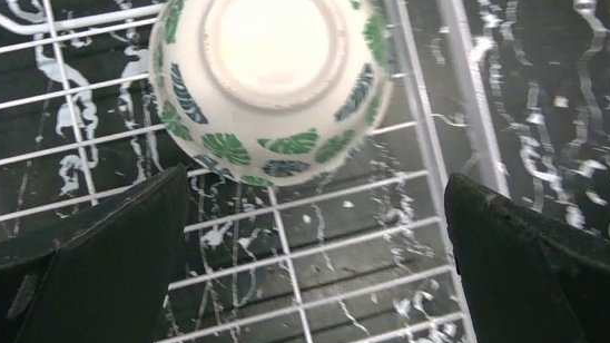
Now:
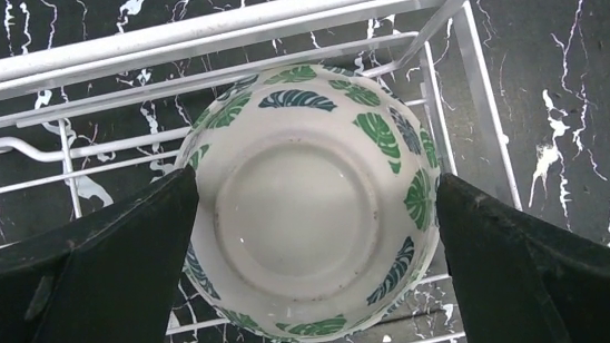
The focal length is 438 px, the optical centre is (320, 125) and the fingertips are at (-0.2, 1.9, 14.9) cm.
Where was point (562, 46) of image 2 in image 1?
out of view
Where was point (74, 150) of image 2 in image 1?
[51, 24]
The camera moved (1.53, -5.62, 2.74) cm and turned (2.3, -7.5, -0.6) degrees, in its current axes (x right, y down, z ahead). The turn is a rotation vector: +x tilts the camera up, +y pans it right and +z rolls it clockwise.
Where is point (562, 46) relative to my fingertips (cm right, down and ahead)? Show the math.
Same point in image 1: out of view, so can't triangulate
Estimated depth: about 24.0 cm
Right of the camera: about 13.4 cm
Down from the camera: about -4.4 cm
Offset = (right, down, depth) - fingertips = (13.4, -4.4, 24.0) - (-0.2, 1.9, 14.9) = (13.6, -6.3, 9.1) cm
Would closing now pinch that exact spot? no
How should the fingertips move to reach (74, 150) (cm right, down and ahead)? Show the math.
Same point in image 1: (51, 24)
Lens distortion: small
Without the rotation = (51, 24) rotated by (-2.3, 7.5, 0.6) degrees = (127, 46)
Parallax in y = 46 - 150 = -104 px
Pixels from centre = 46 - 125 = -79 px
Depth = (focal length * move down - pixels from centre * move ahead) / parallax = (438 * (-5.62) - (-79) * 2.74) / (-104) = (-2461.56 - (-216.46)) / (-104) = -2245.1 / (-104) = 21.6 cm
Right of the camera = (x - centre x) * depth / focal length = (74 - 320) * 21.6 / 438 = -12.1 cm
Down from the camera = (y - centre y) * depth / focal length = (150 - 125) * 21.6 / 438 = 1.2 cm
Offset = (right, down, depth) - fingertips = (-12.1, 1.2, 21.6) - (-0.2, 1.9, 14.9) = (-11.9, -0.7, 6.7) cm
Would closing now pinch that exact spot? no
